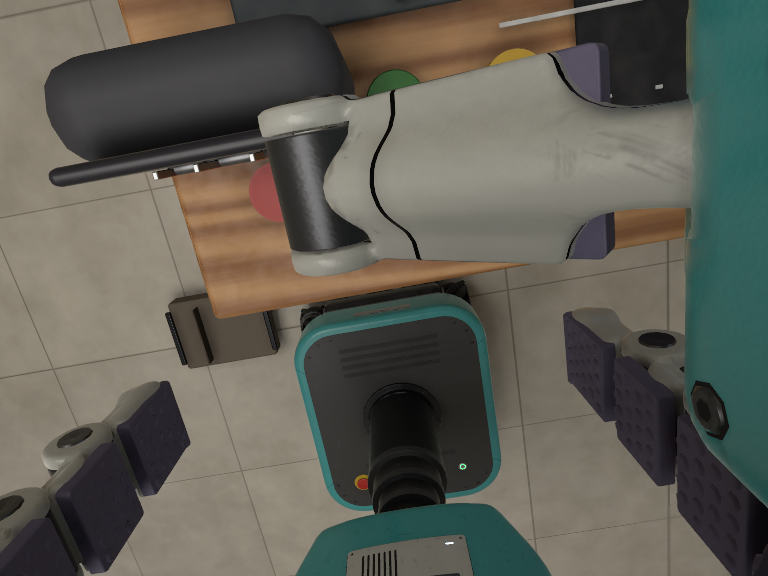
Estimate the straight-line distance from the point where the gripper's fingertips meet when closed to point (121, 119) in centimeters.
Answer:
29.8

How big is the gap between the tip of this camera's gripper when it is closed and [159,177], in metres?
0.278

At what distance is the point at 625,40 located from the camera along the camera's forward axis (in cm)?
52.1

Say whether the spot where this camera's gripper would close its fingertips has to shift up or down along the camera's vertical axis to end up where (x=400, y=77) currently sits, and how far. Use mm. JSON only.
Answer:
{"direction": "up", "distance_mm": 253}

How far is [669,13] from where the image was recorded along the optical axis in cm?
51.4

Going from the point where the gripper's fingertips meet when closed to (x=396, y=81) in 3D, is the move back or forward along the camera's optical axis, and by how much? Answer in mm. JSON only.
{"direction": "forward", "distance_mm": 380}

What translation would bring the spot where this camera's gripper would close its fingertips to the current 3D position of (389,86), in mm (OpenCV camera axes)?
(10, -244, 381)

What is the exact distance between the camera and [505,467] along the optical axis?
157.6 centimetres

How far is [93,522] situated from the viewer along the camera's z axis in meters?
0.106

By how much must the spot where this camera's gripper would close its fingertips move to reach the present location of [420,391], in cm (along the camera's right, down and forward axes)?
(9.4, 22.8, 106.5)

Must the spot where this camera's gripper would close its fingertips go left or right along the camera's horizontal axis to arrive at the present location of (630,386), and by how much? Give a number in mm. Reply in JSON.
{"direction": "right", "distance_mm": 58}

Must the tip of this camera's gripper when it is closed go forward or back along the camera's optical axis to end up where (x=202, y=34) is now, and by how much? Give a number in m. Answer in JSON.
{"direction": "forward", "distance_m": 0.189}

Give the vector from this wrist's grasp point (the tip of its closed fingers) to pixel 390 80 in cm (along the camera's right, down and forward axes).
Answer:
(1.1, -25.0, 38.0)

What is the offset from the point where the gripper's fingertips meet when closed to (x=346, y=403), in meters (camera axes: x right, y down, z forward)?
(-0.089, 0.261, 1.079)

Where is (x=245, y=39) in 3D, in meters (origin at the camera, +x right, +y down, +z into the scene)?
(-0.092, -0.166, 0.328)

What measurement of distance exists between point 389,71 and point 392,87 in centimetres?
1.7

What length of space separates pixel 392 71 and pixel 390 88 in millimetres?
18

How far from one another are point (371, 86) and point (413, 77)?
4.6 cm

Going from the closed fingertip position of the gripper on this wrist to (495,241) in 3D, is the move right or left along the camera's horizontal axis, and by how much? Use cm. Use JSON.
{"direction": "right", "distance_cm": 1.7}

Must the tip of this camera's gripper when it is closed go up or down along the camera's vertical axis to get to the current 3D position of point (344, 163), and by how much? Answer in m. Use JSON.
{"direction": "up", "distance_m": 0.043}
